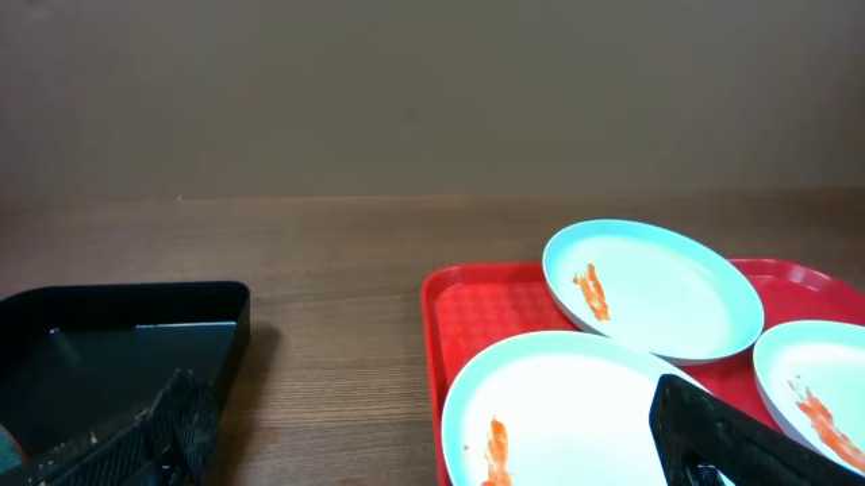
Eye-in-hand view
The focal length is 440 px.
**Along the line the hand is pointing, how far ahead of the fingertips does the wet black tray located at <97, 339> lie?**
It's 20.4 centimetres.

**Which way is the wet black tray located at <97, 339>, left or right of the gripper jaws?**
Left, that's it.

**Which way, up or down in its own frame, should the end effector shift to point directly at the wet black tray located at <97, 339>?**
The gripper should go down.

